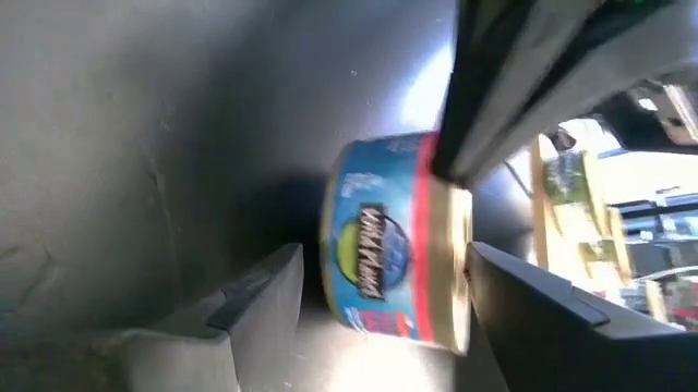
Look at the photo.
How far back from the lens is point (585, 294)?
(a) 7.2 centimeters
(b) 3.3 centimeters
a
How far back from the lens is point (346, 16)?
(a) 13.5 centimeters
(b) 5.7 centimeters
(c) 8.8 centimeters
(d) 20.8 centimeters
d
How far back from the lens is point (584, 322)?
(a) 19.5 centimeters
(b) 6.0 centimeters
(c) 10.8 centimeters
b
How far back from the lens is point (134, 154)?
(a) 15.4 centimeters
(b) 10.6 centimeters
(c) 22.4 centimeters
b
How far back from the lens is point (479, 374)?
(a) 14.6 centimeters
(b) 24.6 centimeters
b
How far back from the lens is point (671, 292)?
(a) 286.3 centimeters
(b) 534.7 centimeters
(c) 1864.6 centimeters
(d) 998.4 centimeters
a
